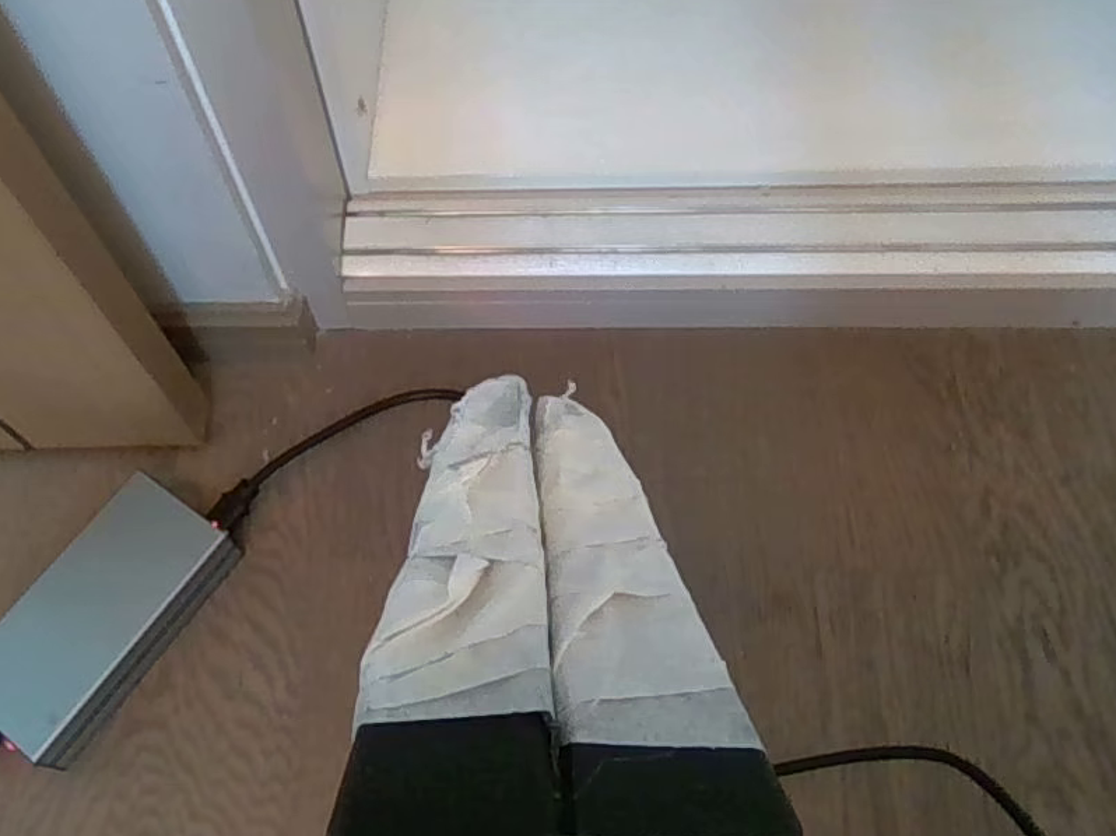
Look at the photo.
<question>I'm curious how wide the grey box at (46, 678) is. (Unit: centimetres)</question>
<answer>10.9 cm.</answer>
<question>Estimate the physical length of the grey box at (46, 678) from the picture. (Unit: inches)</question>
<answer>8.0 in.</answer>
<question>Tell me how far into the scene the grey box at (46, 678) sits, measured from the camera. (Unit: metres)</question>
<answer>0.659 m.</answer>
